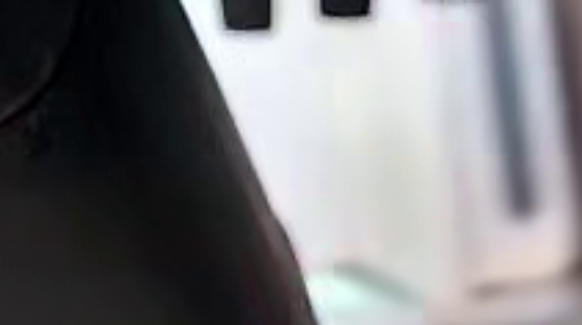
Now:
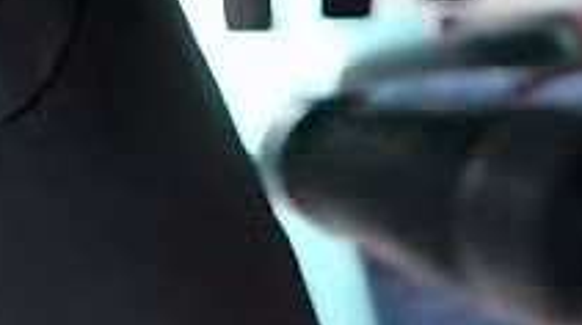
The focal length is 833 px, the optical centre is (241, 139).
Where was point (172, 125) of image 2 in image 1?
on the gripper
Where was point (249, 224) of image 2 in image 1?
on the gripper
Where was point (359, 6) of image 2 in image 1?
on the gripper
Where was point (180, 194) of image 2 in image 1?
on the gripper
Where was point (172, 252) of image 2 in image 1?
on the gripper
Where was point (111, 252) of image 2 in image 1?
on the gripper
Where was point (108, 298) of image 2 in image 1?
on the gripper
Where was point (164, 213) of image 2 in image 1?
on the gripper
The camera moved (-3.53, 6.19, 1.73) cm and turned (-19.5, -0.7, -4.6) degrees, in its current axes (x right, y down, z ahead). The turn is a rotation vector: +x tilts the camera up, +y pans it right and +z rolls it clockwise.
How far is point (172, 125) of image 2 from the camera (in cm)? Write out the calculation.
Match in image 1: it moves with the camera, so can't triangulate
Depth by eye ≈ 6.5 cm
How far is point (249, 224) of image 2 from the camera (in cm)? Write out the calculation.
Match in image 1: it moves with the camera, so can't triangulate
Depth by eye ≈ 7.1 cm
